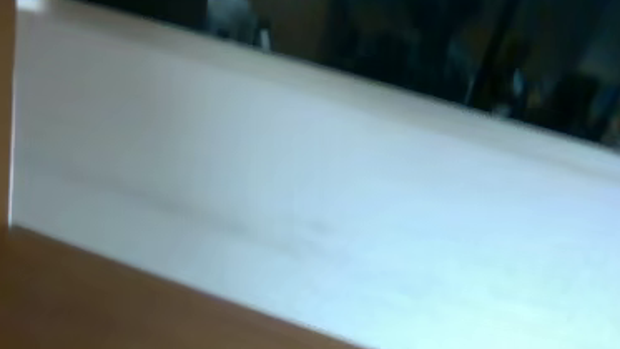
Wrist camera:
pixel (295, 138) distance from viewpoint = 0.794 m
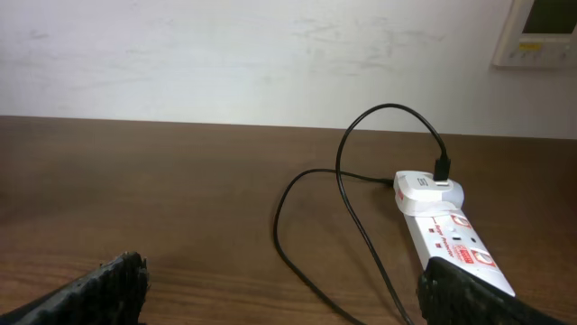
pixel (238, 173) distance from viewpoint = 0.465 m
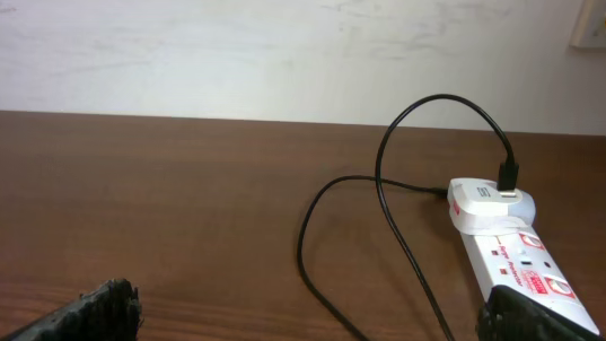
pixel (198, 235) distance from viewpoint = 0.379 m
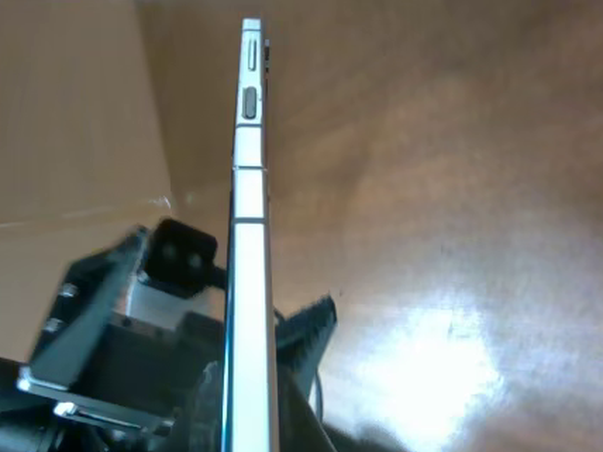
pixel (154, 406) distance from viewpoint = 0.219 m
